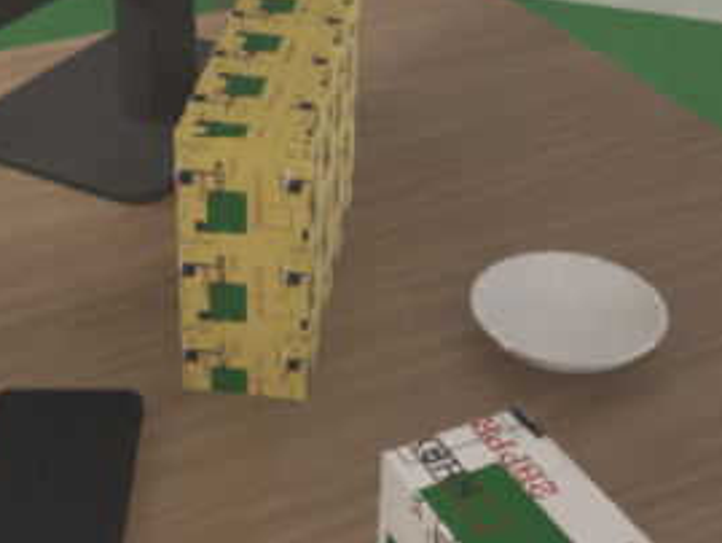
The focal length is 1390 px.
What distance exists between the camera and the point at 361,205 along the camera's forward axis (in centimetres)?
86.6

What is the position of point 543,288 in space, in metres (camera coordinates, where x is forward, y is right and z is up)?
(0.783, 0.102, -0.009)

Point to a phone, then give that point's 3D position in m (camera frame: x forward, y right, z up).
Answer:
(38, 522), at (0.617, -0.141, -0.109)

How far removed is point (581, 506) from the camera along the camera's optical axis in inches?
21.28

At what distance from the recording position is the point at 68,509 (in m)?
0.625

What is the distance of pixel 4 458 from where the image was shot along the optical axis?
0.651m

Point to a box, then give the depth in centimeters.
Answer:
(267, 181), 63.7 centimeters

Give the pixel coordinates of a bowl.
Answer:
(567, 310)

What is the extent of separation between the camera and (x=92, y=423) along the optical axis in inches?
26.51

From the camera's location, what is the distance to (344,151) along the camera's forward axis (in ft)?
2.637

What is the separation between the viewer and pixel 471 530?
528mm

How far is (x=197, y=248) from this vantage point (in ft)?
2.172
